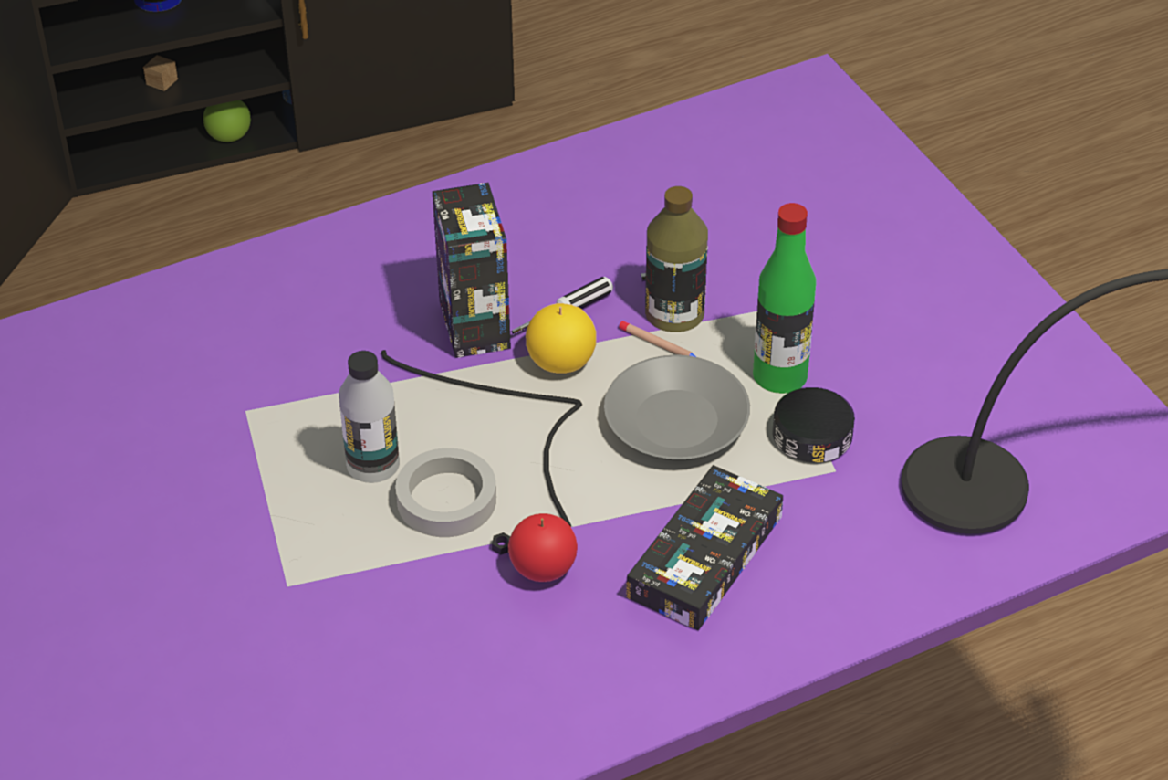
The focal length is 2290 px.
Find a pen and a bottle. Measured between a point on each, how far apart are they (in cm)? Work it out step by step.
Pen: at (654, 339), depth ≈ 252.1 cm
Bottle: at (369, 420), depth ≈ 231.7 cm
Offset across the image ≈ 30.8 cm
Depth offset = 252.1 − 231.7 = 20.4 cm
Total distance = √(offset across the image² + depth offset²) = √(30.8² + 20.4²) = 36.9 cm
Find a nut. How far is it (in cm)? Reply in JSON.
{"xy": [498, 540], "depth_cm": 232.0}
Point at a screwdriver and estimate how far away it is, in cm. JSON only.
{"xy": [581, 296], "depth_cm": 255.3}
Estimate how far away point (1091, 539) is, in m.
2.323
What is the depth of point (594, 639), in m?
2.235
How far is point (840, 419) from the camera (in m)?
2.395
